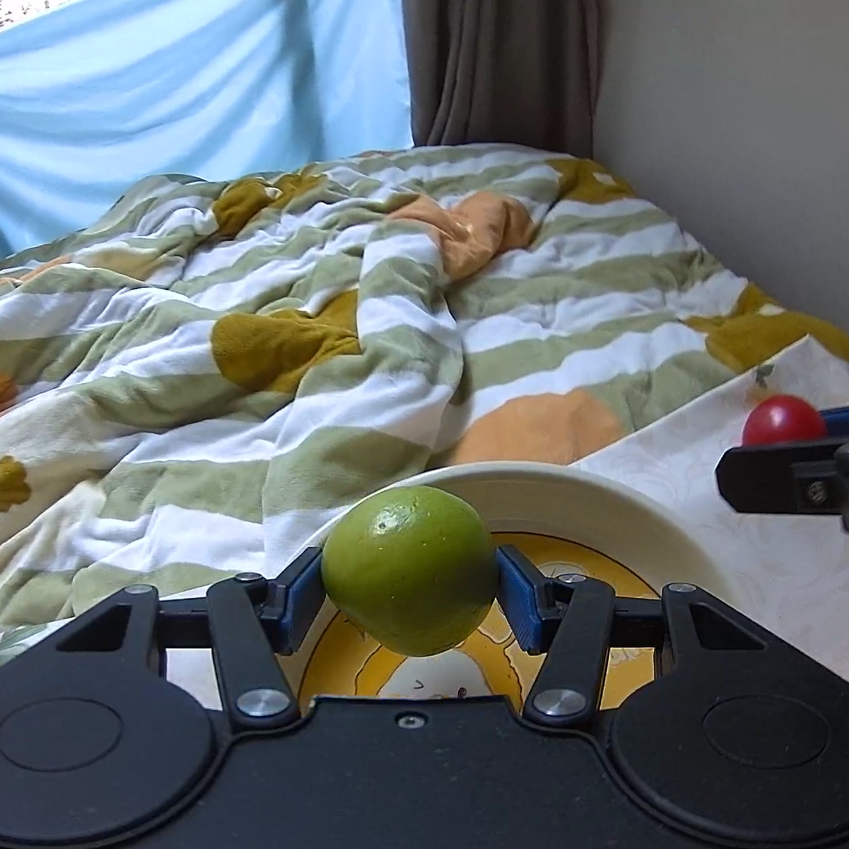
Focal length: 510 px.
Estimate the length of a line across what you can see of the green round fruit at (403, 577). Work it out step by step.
Real span: about 4.1 cm
Opposite edges: (357, 624), (473, 509)
Span in the image = sqrt((473 - 357)^2 + (624 - 509)^2) = 163 px
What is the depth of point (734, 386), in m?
0.267
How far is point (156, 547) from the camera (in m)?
0.396
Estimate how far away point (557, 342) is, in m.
0.558
